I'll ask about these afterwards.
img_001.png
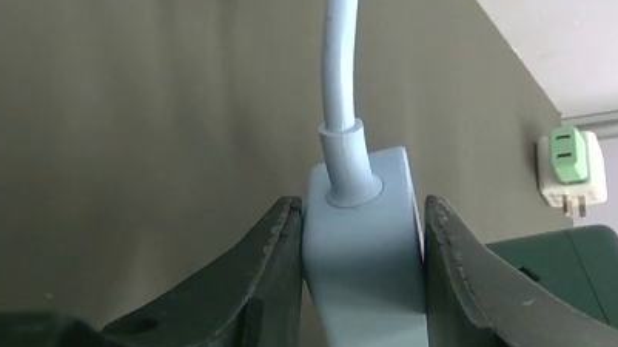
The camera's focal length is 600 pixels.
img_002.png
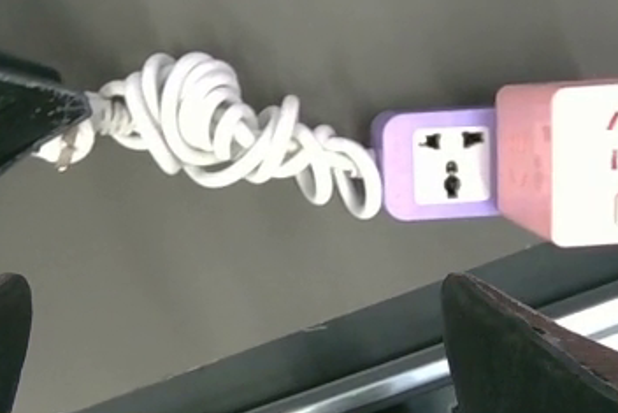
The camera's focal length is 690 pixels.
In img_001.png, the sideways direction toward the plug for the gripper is right.
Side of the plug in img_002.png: right.
